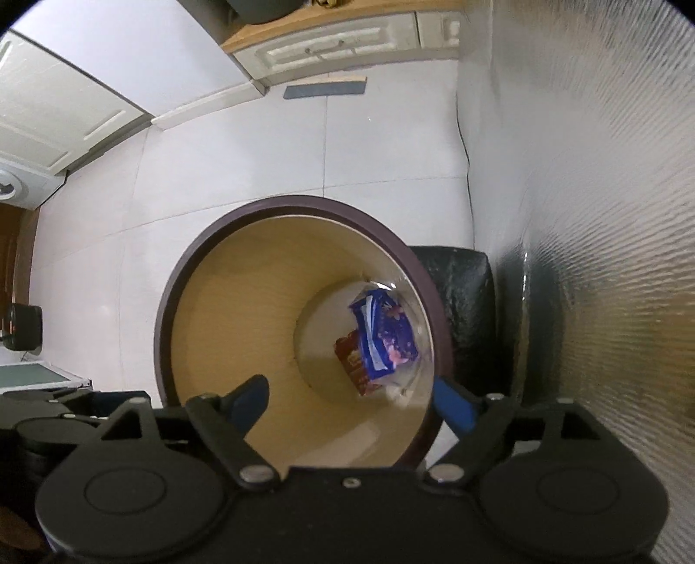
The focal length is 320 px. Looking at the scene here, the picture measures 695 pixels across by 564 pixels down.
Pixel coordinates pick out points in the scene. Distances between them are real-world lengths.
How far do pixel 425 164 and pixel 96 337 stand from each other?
4.285ft

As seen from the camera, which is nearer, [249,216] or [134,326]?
[249,216]

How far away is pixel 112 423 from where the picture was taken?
0.065 meters

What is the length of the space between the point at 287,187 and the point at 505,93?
0.622 metres

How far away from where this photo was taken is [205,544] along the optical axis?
0.115ft

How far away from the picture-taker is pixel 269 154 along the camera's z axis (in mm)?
815

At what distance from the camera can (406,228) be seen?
712 millimetres

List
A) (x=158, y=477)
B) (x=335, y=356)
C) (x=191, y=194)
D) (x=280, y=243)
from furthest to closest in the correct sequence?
(x=191, y=194) → (x=335, y=356) → (x=280, y=243) → (x=158, y=477)

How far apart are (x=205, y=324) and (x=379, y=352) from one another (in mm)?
207

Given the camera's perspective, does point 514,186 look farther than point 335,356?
No

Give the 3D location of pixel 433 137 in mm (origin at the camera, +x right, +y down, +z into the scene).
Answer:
(194, -403, 706)

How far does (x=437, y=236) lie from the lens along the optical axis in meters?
0.693

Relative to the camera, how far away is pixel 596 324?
0.145 meters

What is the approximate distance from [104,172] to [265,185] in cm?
94.3

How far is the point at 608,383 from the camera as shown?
125mm

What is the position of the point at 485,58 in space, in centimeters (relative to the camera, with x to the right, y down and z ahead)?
(18.5, -34.4, 33.3)

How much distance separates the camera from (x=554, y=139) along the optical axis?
18.1cm
